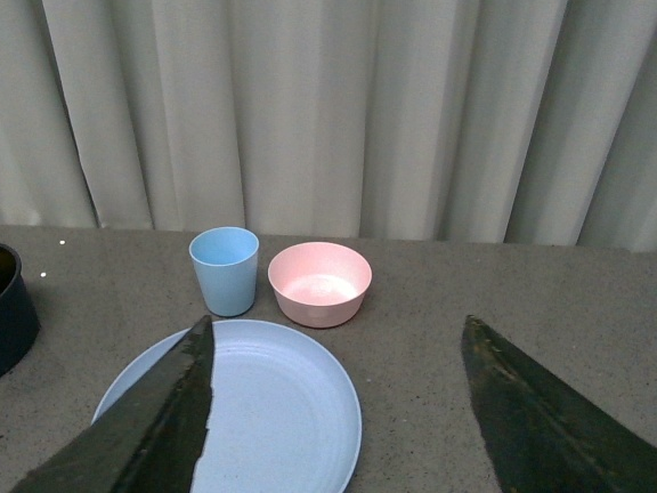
1. How far must you still advance to be level with the plate located at (285, 423) in cm?
18.2 centimeters in the pointing direction.
2. Tell me which way, left or right, the TCP should go for the plate located at (285, 423).
It's left for the plate located at (285, 423).
3. For pointing straight at the plate located at (285, 423), is the needed shift up or down in the camera frame?
In the picture, down.
